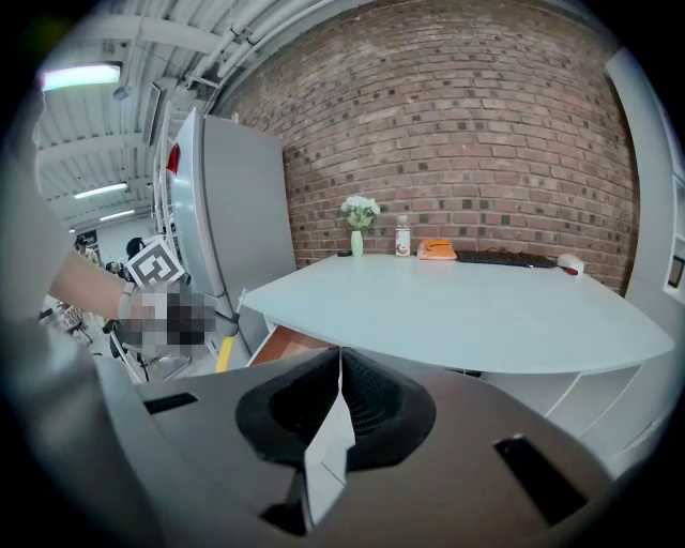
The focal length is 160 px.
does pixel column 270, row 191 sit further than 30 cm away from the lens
Yep
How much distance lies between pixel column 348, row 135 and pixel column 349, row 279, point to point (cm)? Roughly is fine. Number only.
75
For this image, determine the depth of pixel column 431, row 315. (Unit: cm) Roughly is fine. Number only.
28
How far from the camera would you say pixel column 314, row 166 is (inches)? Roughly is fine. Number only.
33
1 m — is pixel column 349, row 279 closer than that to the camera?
Yep
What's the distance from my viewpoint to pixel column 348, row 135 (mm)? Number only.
692
